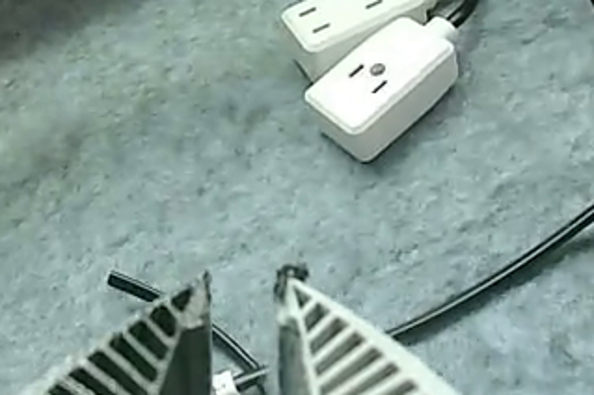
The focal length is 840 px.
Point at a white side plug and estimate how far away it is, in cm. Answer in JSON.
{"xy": [397, 75], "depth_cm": 28.3}
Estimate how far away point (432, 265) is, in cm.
25.8
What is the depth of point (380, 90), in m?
0.281
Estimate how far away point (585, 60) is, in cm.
28.5
